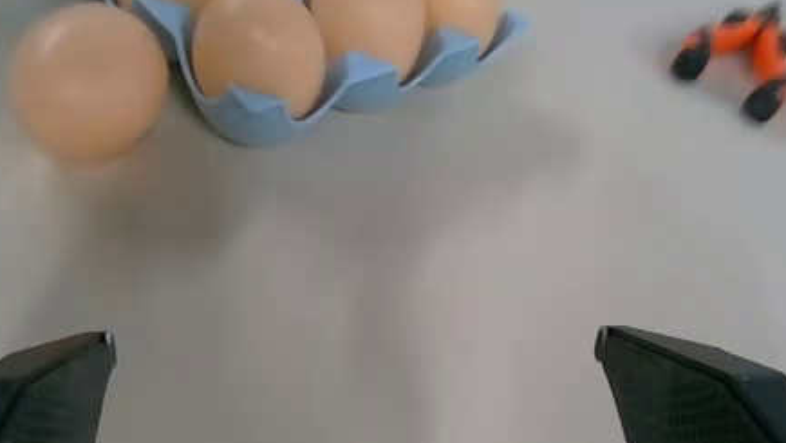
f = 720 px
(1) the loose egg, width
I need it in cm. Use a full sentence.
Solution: The real-world width of the loose egg is close to 4.3 centimetres.
